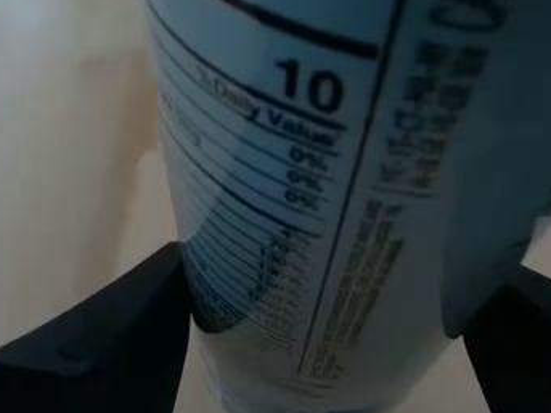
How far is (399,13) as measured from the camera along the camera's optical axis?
0.131 ft

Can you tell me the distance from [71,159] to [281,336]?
7.72 inches

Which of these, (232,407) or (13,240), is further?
(13,240)

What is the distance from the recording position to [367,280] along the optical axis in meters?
0.065

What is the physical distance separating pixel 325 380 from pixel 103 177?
0.178 m

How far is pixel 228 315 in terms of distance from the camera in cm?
8.3

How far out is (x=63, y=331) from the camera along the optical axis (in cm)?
6.8

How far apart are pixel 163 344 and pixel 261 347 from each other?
0.050 ft

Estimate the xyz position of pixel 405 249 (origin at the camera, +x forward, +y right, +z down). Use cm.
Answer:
(6.0, 1.5, 0.5)

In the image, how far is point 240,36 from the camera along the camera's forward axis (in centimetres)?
4.7

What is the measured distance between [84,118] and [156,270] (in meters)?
0.196

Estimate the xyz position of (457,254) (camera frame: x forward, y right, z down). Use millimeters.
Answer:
(62, 22, 6)

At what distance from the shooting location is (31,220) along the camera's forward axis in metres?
0.225

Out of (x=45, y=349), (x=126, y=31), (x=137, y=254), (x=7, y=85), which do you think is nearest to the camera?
(x=45, y=349)

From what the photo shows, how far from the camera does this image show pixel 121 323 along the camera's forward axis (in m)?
0.070

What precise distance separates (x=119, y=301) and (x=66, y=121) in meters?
0.210

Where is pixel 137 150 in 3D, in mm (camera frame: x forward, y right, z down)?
(246, -65, -27)

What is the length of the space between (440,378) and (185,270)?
0.389ft

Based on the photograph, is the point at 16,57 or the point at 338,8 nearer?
the point at 338,8

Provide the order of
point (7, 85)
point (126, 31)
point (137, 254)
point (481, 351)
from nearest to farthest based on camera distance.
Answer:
point (481, 351)
point (137, 254)
point (7, 85)
point (126, 31)

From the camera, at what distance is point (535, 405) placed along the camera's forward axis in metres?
0.079

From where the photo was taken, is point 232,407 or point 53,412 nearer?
point 53,412

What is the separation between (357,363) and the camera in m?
0.082
